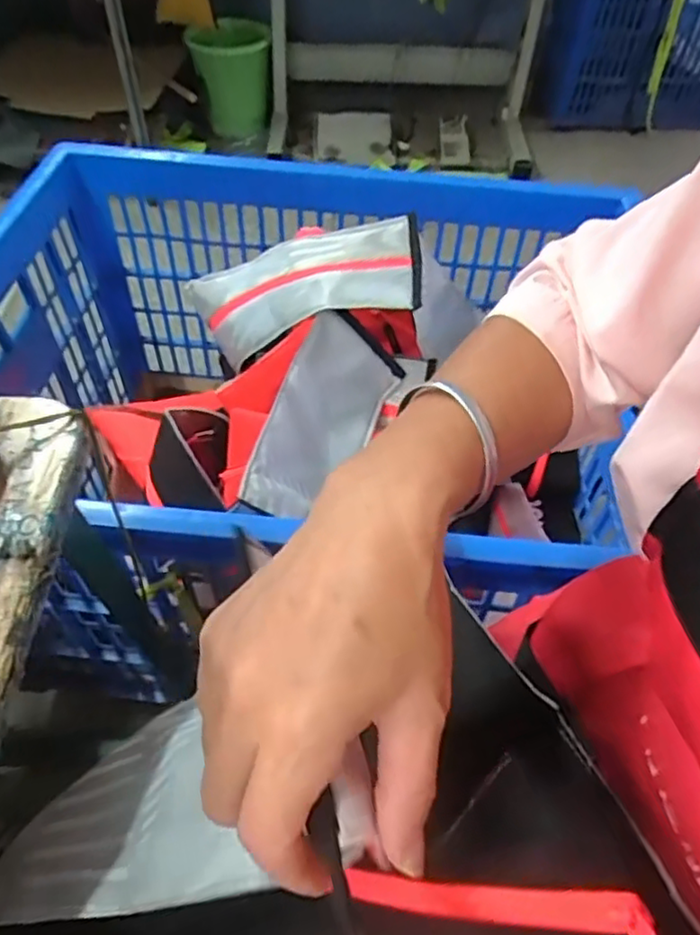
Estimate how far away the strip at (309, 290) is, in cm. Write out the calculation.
Edges: (187, 301), (410, 220)
Physical size ≈ 28.6 cm
Size in pixels = √((410 − 187)² + (301 − 220)²) = 237 px
Focal length ≈ 650 px
Distance = focal length × physical size ÷ size in pixels = 650 × 28.6 ÷ 237 = 78.4 cm
